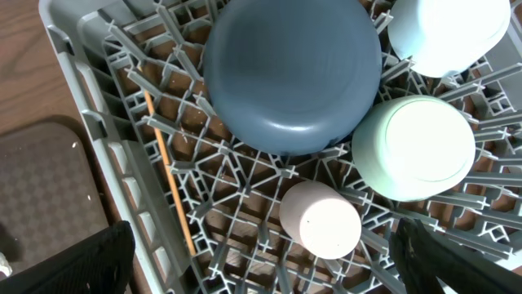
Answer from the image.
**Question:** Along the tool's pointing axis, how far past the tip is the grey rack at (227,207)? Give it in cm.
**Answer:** 20.3 cm.

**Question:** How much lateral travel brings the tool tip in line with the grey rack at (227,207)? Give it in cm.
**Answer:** 4.2 cm left.

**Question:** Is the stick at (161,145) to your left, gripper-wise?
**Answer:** Yes.

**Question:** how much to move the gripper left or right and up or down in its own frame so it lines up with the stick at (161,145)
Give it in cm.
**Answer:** 11.9 cm left; 6.3 cm down.

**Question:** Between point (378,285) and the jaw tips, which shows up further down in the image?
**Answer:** Point (378,285).

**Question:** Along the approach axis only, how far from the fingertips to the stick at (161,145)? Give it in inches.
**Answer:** 8.7 in.

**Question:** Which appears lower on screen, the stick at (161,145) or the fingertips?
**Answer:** The fingertips.

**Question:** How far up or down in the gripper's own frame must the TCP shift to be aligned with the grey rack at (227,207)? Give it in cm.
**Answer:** 14.0 cm down.

